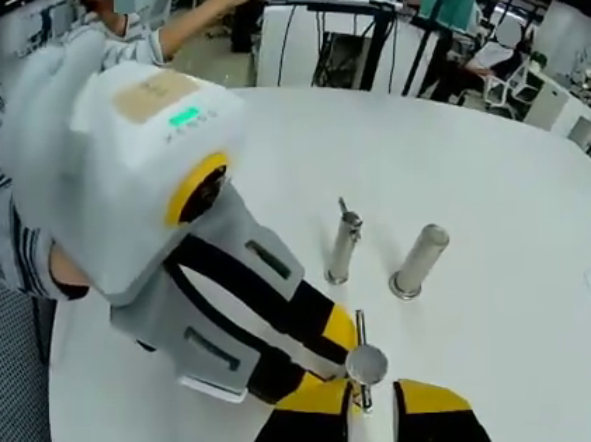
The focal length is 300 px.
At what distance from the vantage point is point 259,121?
0.387m

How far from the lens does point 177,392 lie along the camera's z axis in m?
0.156

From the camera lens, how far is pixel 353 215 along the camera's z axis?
0.600 feet

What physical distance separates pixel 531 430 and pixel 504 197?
0.298m

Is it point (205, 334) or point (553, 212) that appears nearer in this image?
point (205, 334)

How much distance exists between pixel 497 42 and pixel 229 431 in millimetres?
2744

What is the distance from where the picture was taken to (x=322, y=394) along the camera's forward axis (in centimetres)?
9.1

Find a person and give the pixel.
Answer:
[131,44]

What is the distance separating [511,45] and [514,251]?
243.2 cm

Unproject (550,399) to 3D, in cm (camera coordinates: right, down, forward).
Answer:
(20.3, 14.6, 14.1)

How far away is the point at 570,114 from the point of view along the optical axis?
6.336 ft

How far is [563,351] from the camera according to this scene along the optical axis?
0.559 feet

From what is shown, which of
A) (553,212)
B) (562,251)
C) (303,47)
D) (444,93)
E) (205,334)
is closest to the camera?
(205,334)

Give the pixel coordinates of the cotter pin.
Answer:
(361, 327)

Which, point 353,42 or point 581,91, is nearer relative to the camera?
point 353,42

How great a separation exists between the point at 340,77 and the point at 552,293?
236.6 cm

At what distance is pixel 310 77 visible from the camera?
183.4 cm

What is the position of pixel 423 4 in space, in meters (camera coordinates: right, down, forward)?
(0.635, -1.274, 1.254)

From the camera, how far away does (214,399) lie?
156 mm
